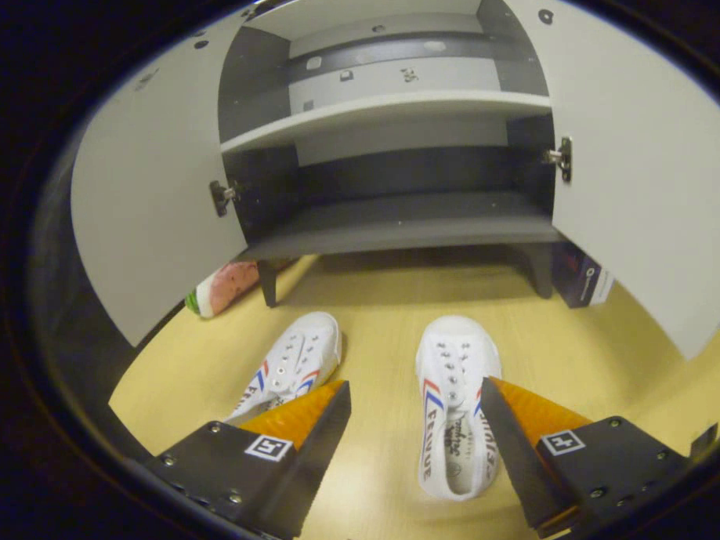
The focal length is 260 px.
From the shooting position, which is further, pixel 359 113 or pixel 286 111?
pixel 286 111

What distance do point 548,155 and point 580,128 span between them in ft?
0.242

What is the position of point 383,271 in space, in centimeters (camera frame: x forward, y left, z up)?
(49.8, -4.6, -0.4)

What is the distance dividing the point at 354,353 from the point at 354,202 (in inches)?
14.77

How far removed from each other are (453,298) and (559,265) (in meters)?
0.194

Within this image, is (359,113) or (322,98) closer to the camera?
(359,113)

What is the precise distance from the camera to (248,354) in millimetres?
371

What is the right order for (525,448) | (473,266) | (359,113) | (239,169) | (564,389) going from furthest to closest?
(473,266) → (239,169) → (359,113) → (564,389) → (525,448)

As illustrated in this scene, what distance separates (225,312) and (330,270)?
0.274 meters

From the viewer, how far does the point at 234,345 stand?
404 mm

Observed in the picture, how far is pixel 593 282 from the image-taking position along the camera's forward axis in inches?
9.97

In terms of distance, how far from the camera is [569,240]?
253 millimetres

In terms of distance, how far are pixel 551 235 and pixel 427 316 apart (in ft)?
0.739

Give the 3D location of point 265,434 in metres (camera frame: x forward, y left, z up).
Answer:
(0.085, 0.048, -0.081)

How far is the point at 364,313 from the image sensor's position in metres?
0.398

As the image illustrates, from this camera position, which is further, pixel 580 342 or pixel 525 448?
pixel 580 342

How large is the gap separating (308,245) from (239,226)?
0.129m

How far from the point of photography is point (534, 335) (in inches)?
10.50

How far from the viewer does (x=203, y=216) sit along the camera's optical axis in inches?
11.74

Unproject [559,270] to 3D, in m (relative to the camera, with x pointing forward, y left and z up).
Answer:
(0.313, -0.319, 0.002)

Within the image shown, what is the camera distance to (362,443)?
20.6 centimetres

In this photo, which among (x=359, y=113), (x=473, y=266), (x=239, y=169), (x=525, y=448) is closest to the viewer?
(x=525, y=448)

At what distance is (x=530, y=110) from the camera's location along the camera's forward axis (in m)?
0.234
